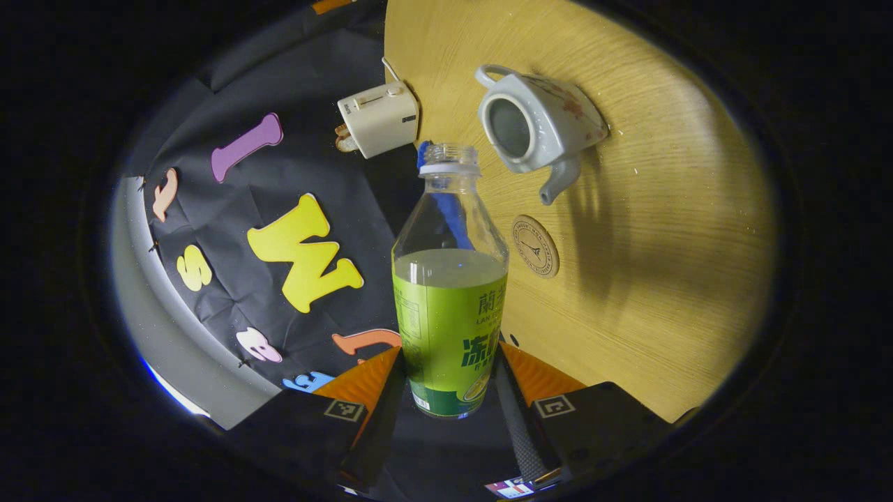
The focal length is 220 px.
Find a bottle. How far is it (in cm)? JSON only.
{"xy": [451, 252], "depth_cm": 9.2}
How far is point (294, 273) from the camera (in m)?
0.579
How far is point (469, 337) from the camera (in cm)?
9.6
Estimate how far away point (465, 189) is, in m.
0.098
